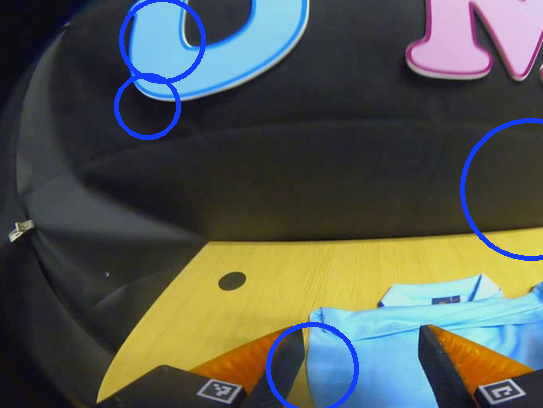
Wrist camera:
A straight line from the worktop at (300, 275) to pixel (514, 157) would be 41.8 cm long.
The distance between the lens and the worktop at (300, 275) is 42.5 cm.
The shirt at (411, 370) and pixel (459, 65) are 42.2 cm apart.
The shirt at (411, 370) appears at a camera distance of 19.2 cm.
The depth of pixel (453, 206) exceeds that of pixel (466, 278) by 5.6 cm.
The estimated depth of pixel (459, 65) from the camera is 20.7 cm.
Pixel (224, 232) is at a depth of 53.6 cm.
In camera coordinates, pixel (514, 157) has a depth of 24.1 cm.
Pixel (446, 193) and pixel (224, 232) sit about 43.3 cm from each other.
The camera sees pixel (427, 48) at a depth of 21.2 cm.
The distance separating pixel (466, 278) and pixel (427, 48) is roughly 37.7 cm.
